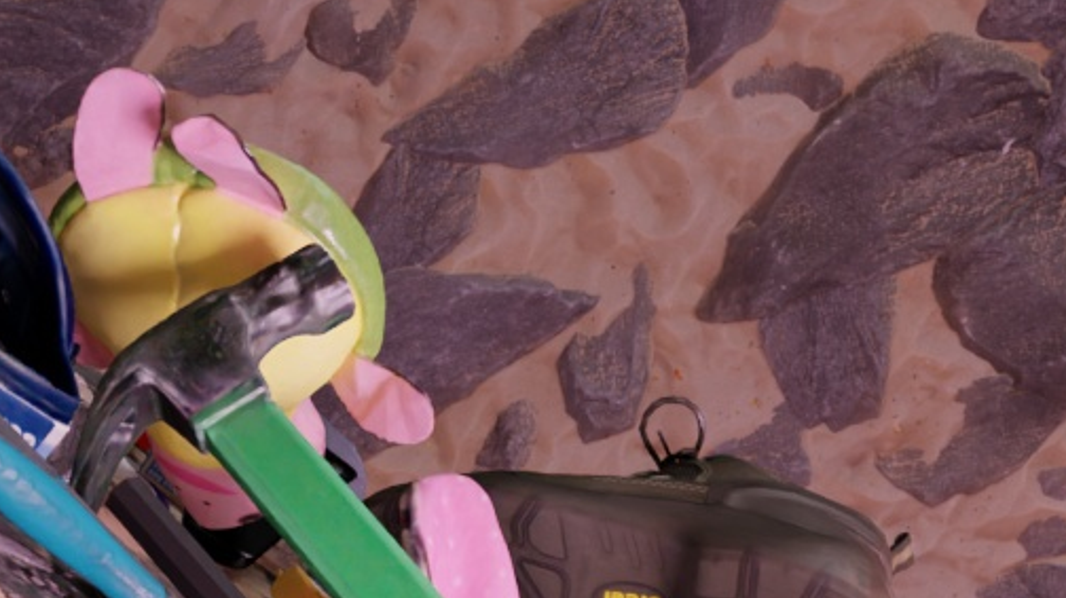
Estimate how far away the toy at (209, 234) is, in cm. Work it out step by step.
Edge pixels: (130, 68), (311, 446)
True size across the view ≈ 17.0 cm
Size in pixels = sqrt((311 - 130)^2 + (446 - 68)^2) = 419 px
Focal length ≈ 1940 px
Distance = focal length * true size / size in pixels = 1940 * 17.0 / 419 = 78.7 cm
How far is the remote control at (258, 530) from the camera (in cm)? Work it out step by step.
Edge pixels: (201, 547), (355, 458)
True size across the view ≈ 8.6 cm
Size in pixels = sqrt((355 - 201)^2 + (547 - 458)^2) = 178 px
Distance = focal length * true size / size in pixels = 1940 * 8.6 / 178 = 93.7 cm
